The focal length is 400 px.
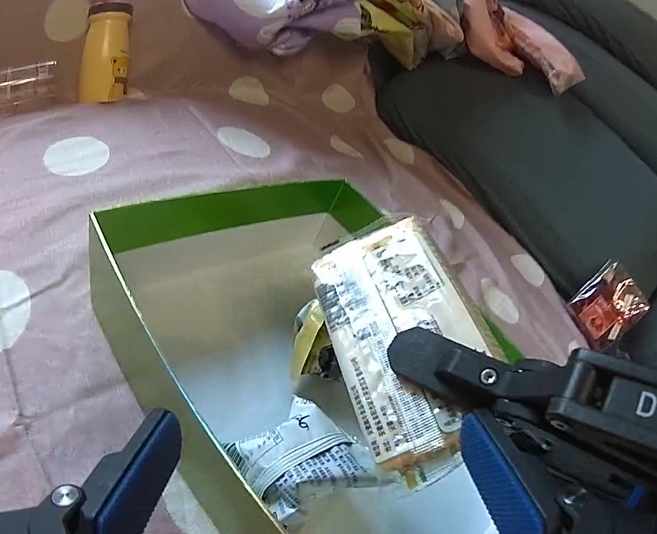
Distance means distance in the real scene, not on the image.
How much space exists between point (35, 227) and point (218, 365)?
7.05 inches

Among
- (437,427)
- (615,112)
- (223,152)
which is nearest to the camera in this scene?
(437,427)

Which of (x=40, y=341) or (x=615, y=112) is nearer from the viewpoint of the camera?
(x=40, y=341)

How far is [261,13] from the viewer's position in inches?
17.64

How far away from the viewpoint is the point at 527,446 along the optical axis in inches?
3.69

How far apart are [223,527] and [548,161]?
0.729 m

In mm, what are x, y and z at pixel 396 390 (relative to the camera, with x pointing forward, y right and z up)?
(129, 23, -42)

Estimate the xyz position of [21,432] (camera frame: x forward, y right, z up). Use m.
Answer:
(0.144, -0.158, -0.080)

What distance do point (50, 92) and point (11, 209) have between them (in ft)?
0.747

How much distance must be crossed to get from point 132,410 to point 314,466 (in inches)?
4.10

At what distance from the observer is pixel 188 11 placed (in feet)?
1.459

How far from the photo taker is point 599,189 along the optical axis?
1.943 ft

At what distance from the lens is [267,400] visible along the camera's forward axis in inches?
8.81

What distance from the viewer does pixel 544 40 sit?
2.010 ft

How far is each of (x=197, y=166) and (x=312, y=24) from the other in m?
0.326

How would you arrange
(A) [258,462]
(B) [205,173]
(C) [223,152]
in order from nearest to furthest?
1. (A) [258,462]
2. (B) [205,173]
3. (C) [223,152]

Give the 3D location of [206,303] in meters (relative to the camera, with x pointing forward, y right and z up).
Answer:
(0.257, -0.082, -0.024)

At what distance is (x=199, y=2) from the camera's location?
43.3cm

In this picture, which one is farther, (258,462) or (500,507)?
(258,462)

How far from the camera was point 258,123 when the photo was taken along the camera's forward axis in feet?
1.681

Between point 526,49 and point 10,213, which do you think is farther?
point 526,49

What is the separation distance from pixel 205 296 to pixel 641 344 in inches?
29.22

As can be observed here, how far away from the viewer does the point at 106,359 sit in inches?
7.79
